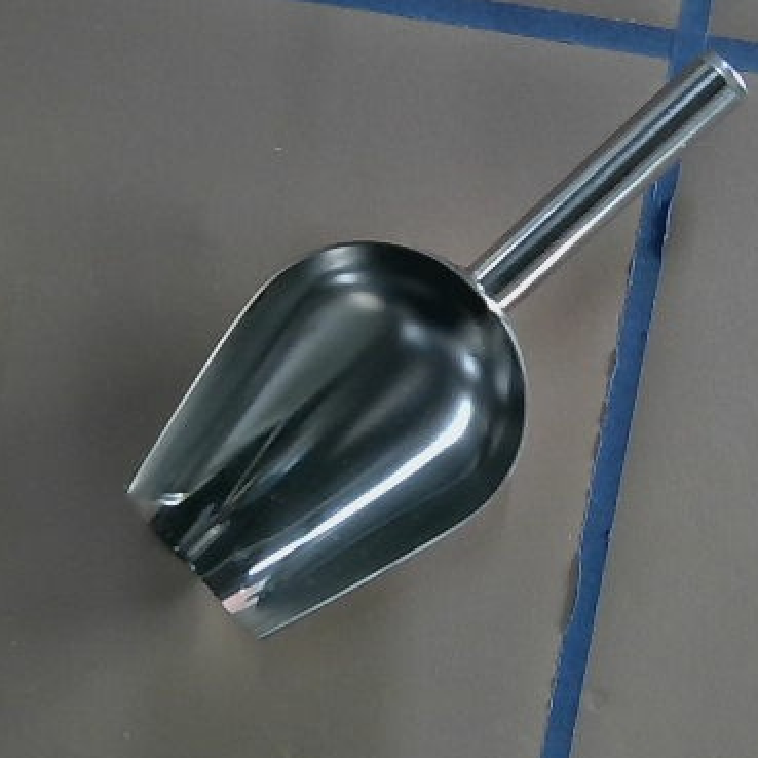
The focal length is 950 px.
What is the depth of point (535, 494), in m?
0.333
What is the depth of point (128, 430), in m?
0.340
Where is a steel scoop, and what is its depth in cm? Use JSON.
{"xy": [350, 424], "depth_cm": 30.8}
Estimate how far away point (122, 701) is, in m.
0.346
